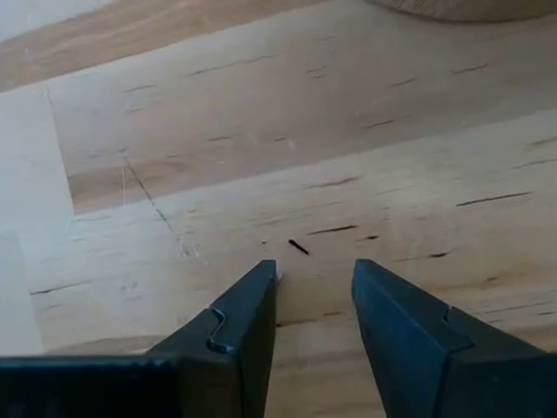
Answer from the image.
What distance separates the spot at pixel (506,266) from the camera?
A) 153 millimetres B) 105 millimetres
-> B
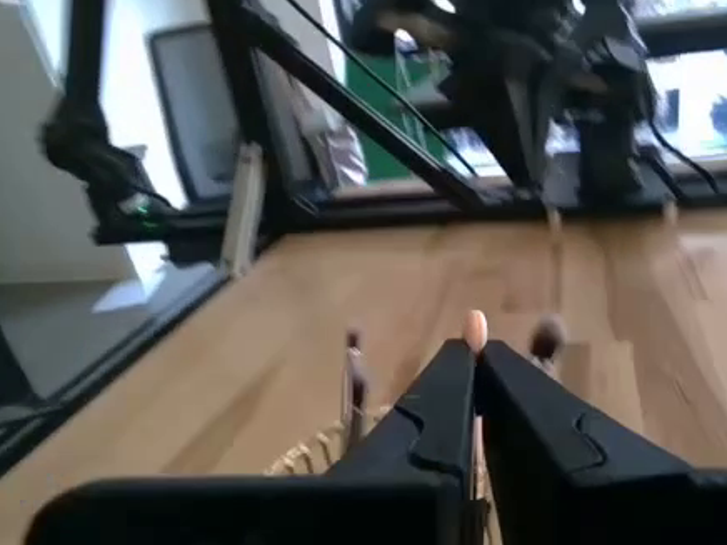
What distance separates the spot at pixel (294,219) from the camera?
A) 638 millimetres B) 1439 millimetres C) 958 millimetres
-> A
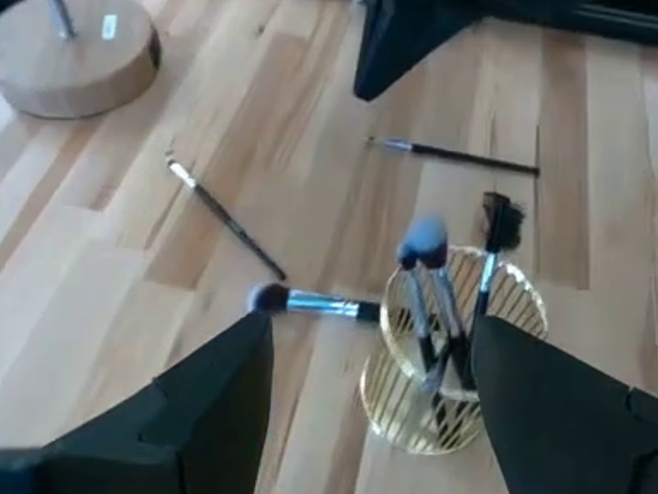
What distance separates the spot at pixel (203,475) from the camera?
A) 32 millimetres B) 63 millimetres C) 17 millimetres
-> B
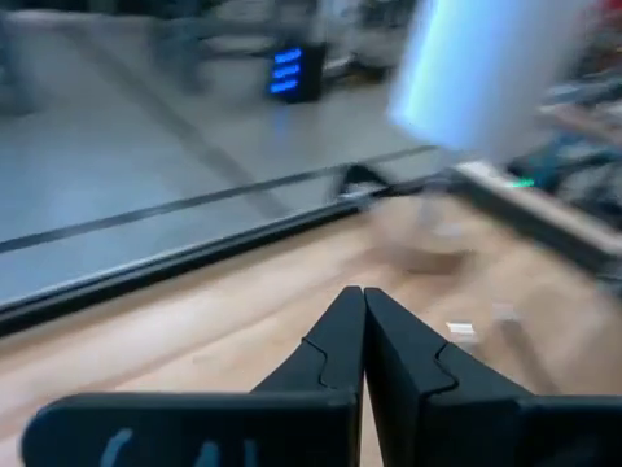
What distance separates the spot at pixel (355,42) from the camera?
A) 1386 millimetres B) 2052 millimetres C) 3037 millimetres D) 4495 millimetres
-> D
